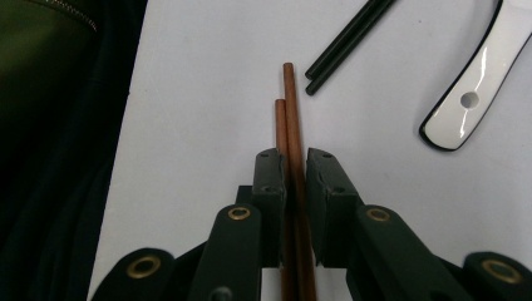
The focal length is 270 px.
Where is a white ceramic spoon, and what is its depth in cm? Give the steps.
Position in the image: (477, 88)
Opposite edges: (469, 64), (500, 84)
Span in the image = √((500 − 469)² + (84 − 64)²) = 37 px
Physical span ≈ 1.3 cm
Distance = focal length × physical span / span in the image = 270 × 1.3 / 37 = 9.5 cm
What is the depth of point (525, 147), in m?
0.11
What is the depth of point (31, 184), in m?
0.17
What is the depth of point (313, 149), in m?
0.09
